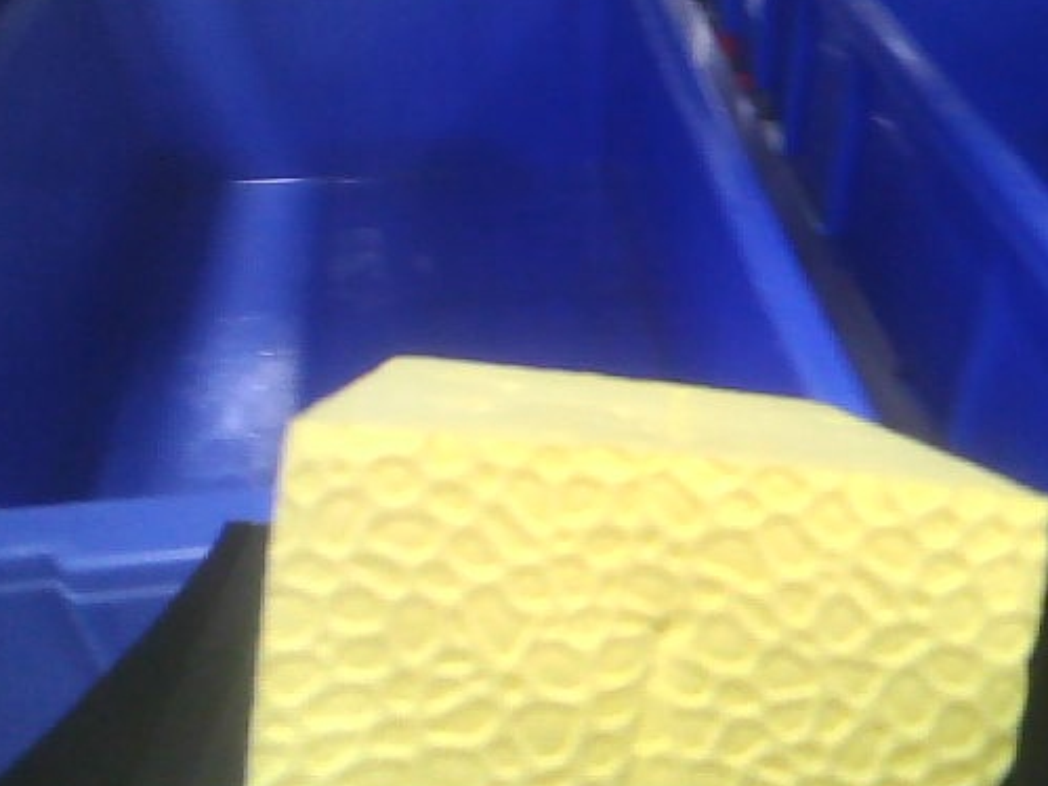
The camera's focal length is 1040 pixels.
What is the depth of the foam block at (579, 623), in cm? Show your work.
Physical span ≈ 5.8 cm
Endpoints: (264, 594), (1027, 666)
Apparent span = √((1027 − 264)² + (666 − 594)²) = 766 px
Distance from the camera = focal length × physical span ÷ apparent span = 1040 × 5.8 ÷ 766 = 7.9 cm
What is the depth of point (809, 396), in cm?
33.8
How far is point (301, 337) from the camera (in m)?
0.595
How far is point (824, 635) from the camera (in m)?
0.080
